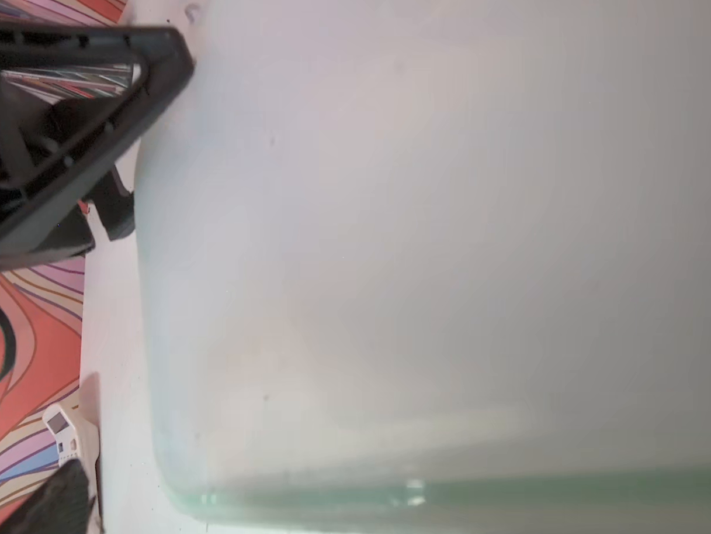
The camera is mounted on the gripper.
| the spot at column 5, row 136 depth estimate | 4.0 inches |
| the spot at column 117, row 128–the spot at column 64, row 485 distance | 3.8 inches |
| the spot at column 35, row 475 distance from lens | 19.0 inches |
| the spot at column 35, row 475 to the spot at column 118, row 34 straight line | 25.2 inches |
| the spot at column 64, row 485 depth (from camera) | 2.9 inches |
